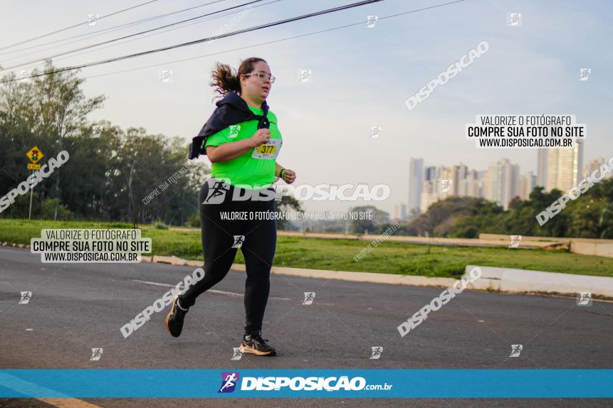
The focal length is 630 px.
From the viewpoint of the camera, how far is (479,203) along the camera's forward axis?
34.4 m

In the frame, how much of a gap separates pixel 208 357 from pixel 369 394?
54.4 inches

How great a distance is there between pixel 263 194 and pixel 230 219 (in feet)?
1.00

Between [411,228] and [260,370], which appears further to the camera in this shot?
[411,228]

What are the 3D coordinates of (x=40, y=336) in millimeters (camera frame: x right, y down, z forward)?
(-2187, 1091, 5152)

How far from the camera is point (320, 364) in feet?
14.3

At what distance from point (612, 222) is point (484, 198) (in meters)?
7.65

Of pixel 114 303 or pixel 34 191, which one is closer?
pixel 114 303

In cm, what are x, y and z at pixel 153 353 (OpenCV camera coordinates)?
(-112, 110, 461)

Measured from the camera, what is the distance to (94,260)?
1393 centimetres

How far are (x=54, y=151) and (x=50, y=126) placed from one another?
91.4 inches

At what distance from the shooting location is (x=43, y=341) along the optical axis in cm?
495

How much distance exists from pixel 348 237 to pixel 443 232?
8824 millimetres

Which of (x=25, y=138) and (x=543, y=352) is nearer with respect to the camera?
(x=543, y=352)

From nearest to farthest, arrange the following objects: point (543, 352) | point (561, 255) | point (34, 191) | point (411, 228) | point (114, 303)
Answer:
point (543, 352), point (114, 303), point (561, 255), point (411, 228), point (34, 191)

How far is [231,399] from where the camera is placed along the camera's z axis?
350 centimetres

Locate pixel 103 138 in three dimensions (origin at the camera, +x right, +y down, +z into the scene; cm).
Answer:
(-1964, -637, 6077)

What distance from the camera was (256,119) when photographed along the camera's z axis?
4.52 meters

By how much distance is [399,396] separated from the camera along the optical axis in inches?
142

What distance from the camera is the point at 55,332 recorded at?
17.5 ft

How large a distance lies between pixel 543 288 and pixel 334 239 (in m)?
16.2

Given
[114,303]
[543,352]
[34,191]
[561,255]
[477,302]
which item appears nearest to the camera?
[543,352]

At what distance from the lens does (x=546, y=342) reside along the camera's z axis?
18.5 feet
